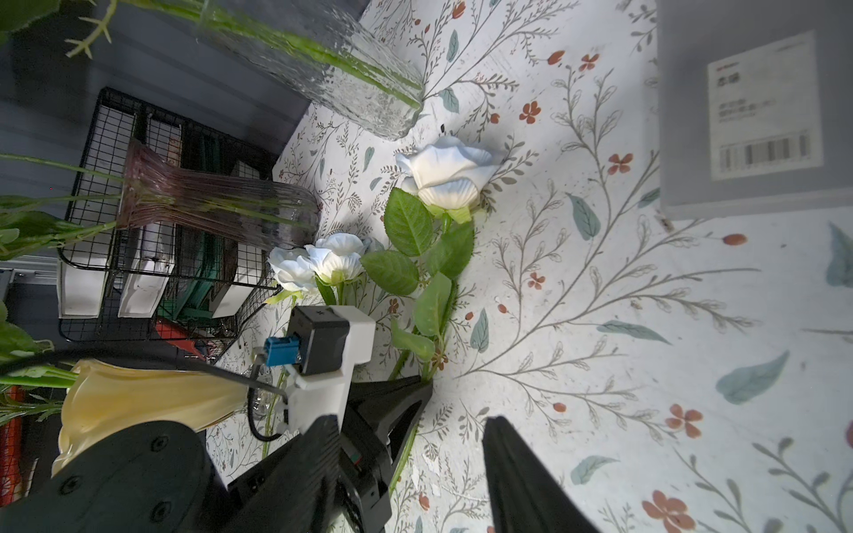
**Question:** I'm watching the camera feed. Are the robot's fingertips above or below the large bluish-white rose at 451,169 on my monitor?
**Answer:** Below.

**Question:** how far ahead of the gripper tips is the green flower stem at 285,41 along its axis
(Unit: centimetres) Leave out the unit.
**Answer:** 20.9

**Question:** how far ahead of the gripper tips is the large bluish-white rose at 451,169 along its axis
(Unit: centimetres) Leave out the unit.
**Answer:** 16.2

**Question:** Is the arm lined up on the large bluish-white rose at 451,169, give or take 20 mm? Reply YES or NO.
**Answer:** NO.

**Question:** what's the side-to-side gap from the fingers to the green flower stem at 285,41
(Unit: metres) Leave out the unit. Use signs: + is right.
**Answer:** -0.099

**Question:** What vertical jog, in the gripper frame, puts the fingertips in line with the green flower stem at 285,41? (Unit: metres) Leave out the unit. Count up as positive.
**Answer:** 0.126

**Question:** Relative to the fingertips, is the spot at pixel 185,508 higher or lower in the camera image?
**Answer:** Lower.

